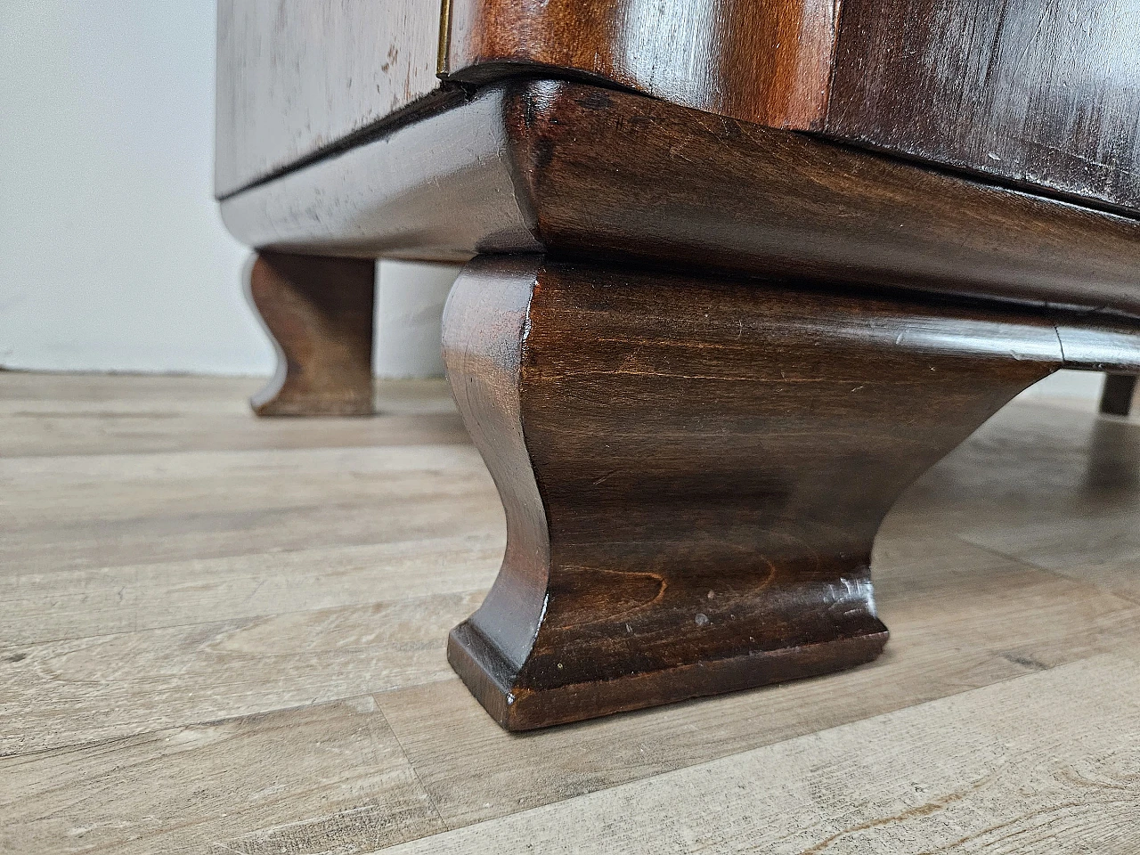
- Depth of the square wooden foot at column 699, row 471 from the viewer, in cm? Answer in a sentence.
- Relative to the camera, the square wooden foot at column 699, row 471 sits at a depth of 35.0 cm.
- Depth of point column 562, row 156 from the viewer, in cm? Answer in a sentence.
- Along the camera's viewing axis, point column 562, row 156 is 28.3 cm out.
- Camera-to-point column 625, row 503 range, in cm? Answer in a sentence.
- Relative to the camera, point column 625, row 503 sits at a depth of 34.4 cm.
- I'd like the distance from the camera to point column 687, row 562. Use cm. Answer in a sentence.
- Looking through the camera, point column 687, row 562 is about 36.3 cm away.
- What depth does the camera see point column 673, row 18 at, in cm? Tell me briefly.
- The camera depth at point column 673, row 18 is 29.0 cm.
